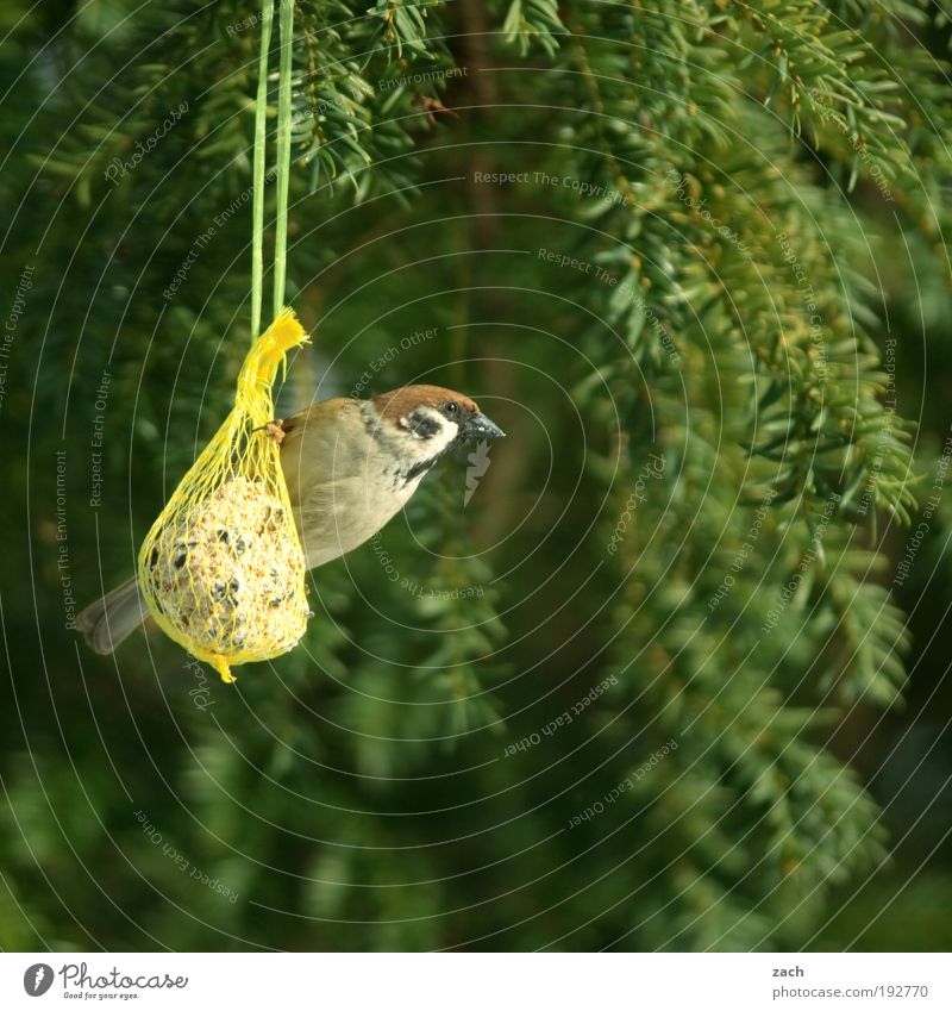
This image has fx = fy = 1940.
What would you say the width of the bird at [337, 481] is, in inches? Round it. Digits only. 2
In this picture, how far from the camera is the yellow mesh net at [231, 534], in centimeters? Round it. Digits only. 56
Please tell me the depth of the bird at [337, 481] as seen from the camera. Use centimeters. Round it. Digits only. 62
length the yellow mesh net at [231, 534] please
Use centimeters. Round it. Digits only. 10
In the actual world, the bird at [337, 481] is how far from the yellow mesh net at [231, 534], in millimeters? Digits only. 68
